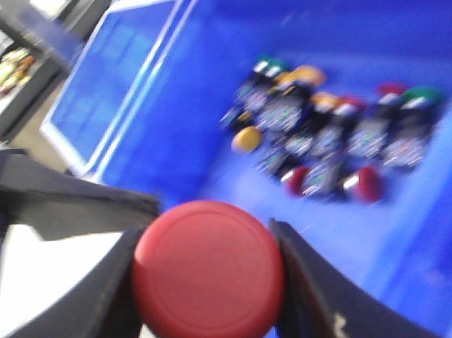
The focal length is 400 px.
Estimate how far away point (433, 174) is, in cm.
21.8
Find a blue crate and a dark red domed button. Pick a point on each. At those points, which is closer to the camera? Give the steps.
Blue crate: at (374, 22), depth: about 41.3 cm
Dark red domed button: at (208, 273), depth: about 9.2 cm
Depths: 9.2 < 41.3
Closer to the camera: dark red domed button
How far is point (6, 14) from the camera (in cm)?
88.5
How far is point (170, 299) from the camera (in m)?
0.089
